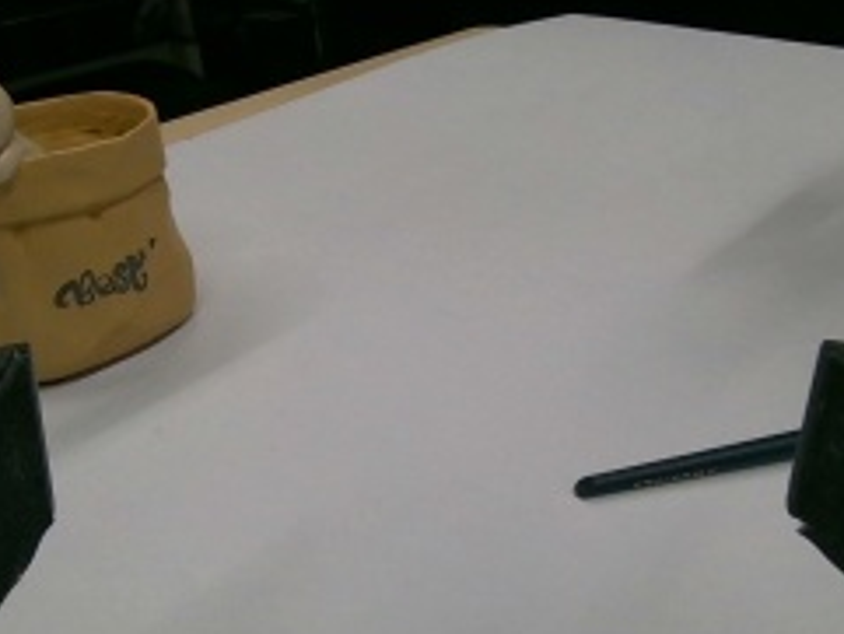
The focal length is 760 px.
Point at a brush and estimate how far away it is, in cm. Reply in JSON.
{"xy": [695, 460], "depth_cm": 21.0}
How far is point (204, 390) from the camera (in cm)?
25.6
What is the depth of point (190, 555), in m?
0.198
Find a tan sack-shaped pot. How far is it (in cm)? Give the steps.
Location: (61, 239)
Edge pixels: (1, 86), (113, 358)
Span in the image = √((113 − 1)² + (358 − 86)²) = 294 px
Actual span ≈ 9.3 cm
Depth = focal length × actual span ÷ span in the image = 760 × 9.3 ÷ 294 = 24.0 cm
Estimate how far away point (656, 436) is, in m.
0.225
